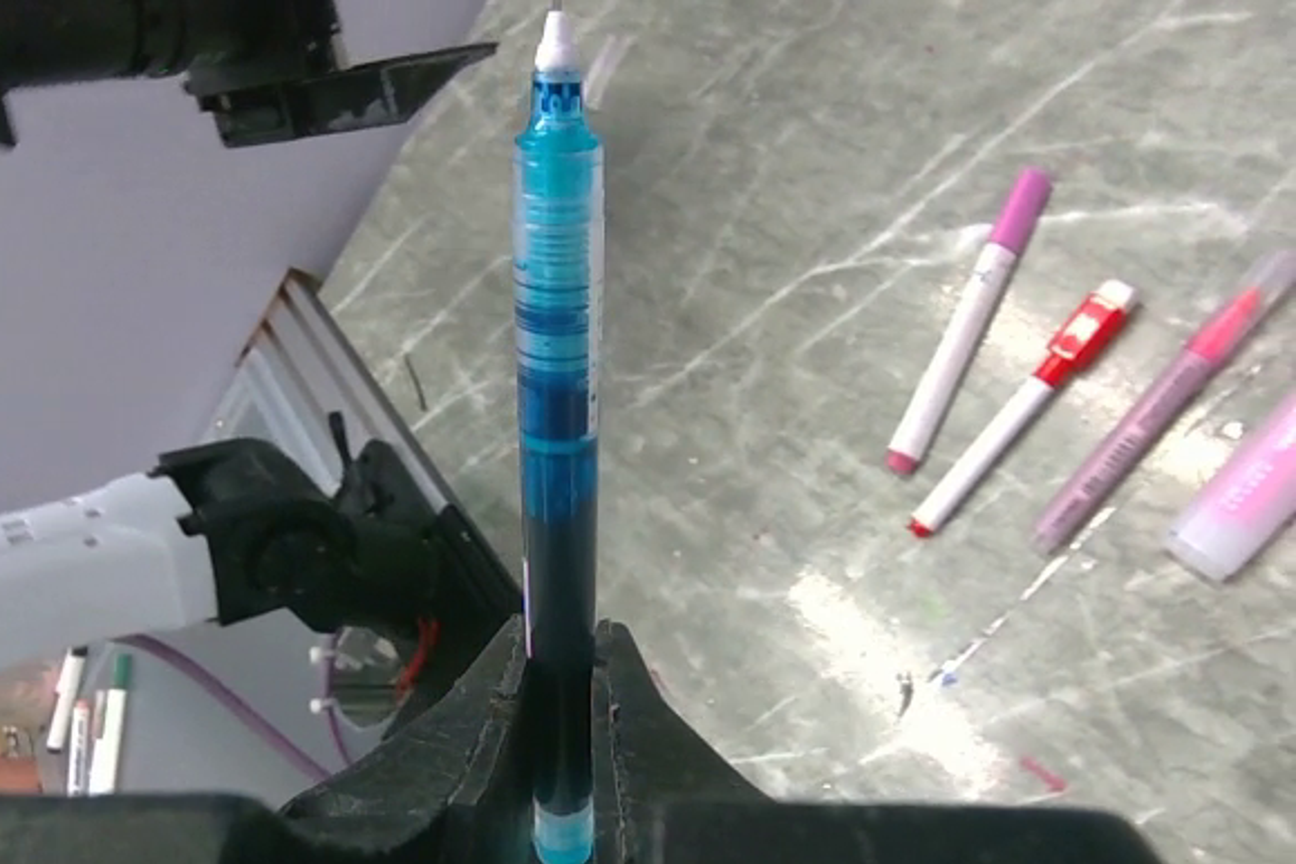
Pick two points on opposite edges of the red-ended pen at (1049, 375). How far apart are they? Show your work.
Real size: about 11.1 cm
Edge pixels: (914, 532), (1127, 287)
Size in the image = sqrt((1127 - 914)^2 + (532 - 287)^2) = 325 px
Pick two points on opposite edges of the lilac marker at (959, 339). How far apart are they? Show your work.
Real size: about 12.5 cm
Edge pixels: (897, 471), (1041, 170)
Size in the image = sqrt((1041 - 897)^2 + (471 - 170)^2) = 334 px
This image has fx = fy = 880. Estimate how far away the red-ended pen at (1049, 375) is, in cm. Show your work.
Depth = focal length * real size / size in the image = 880 * 11.1 / 325 = 30.1 cm
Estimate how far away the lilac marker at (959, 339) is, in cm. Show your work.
Depth = focal length * real size / size in the image = 880 * 12.5 / 334 = 32.9 cm
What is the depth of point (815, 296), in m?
0.39
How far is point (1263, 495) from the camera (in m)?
0.27
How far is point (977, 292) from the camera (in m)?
0.34
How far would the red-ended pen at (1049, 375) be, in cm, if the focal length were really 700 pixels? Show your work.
Depth = focal length * real size / size in the image = 700 * 11.1 / 325 = 23.9 cm
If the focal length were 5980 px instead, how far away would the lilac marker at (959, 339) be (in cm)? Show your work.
Depth = focal length * real size / size in the image = 5980 * 12.5 / 334 = 223.8 cm
